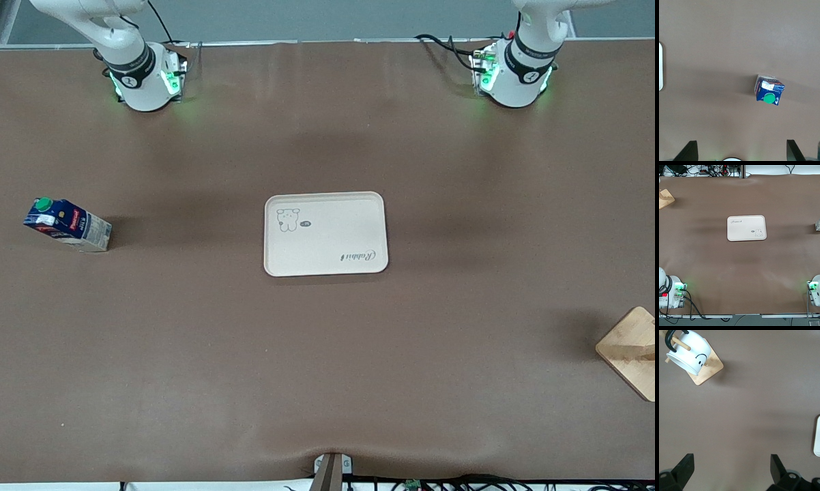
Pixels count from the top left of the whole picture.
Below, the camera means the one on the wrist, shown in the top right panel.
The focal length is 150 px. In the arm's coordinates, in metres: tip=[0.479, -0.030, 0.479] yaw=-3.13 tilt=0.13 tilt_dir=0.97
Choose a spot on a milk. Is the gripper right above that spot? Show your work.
Milk: pixel (769, 90)
Where the gripper would land: (756, 76)
Gap right in the image ≈ 0.044 m
Gap up in the image ≈ -0.011 m
Image right, in the arm's axes = (cos(yaw), sin(yaw)) = (cos(-3.13), sin(-3.13)) = (-1.000, -0.012)
Image up, in the arm's axes = (-sin(yaw), cos(yaw)) = (0.012, -1.000)
Move = gap right × image right + gap up × image up = 0.044 × (-1.000, -0.012) + (-0.011) × (0.012, -1.000) = (-0.044, 0.010) m
New position = tip + move = (0.479, -0.030) + (-0.044, 0.010) = (0.435, -0.020) m
Length of the move = √((-0.044)² + 0.010²) = 0.045 m
Lined up (within 0.02 m)? 0.045 ≥ 0.02, so no
